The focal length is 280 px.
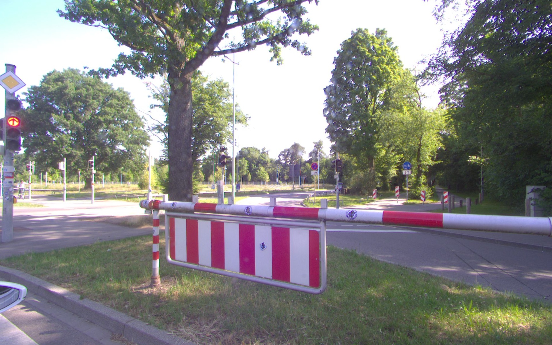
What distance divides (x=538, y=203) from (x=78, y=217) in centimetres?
1830

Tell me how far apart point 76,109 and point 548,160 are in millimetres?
52751

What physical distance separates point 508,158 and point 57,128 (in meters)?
53.3

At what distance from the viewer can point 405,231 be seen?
34.1 ft

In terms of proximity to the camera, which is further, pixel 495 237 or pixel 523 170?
pixel 523 170

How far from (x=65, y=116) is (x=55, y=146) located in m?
5.41

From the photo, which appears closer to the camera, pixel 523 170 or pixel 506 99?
pixel 506 99

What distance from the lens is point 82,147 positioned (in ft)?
148

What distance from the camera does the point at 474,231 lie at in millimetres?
9546

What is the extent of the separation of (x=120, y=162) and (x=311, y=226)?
4649 centimetres

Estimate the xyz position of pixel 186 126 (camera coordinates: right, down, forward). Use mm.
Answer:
(-3338, -1832, 10436)

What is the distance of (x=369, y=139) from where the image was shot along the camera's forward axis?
3369 cm

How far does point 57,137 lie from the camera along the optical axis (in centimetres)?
4102

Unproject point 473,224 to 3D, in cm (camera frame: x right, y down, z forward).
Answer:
(775, 178, 1112)

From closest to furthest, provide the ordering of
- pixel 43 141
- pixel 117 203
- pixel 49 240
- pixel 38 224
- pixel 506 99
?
pixel 49 240 → pixel 38 224 → pixel 506 99 → pixel 117 203 → pixel 43 141

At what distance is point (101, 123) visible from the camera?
45204mm

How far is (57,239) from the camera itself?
282 inches

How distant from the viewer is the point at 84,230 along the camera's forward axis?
27.5ft

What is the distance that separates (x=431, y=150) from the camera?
29077 mm

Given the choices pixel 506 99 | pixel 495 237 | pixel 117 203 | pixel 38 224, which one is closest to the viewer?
pixel 495 237

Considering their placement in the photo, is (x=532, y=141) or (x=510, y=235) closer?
(x=510, y=235)

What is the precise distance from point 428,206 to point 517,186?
7638mm

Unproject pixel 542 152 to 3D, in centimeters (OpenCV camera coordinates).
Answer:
(1257, -114, 1331)
